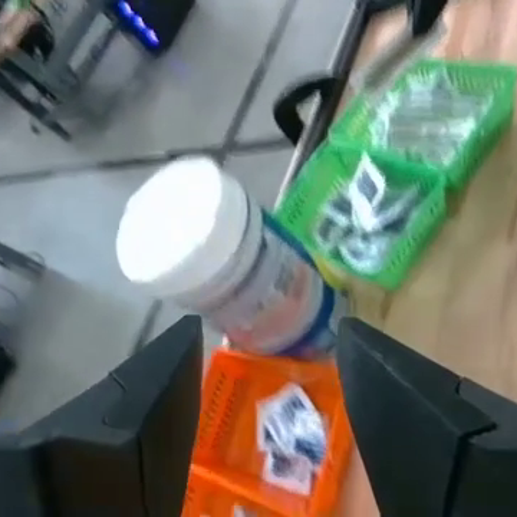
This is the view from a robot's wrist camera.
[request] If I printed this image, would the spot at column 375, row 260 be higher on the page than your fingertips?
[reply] Yes.
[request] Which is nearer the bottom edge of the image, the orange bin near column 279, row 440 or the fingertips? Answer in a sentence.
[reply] The orange bin near column 279, row 440 is nearer the bottom of the image than the fingertips.
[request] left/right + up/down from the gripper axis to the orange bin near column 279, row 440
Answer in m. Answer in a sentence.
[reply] Move 0.028 m to the right and 0.240 m down.
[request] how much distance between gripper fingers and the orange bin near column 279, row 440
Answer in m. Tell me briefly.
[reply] My estimate: 0.345 m.
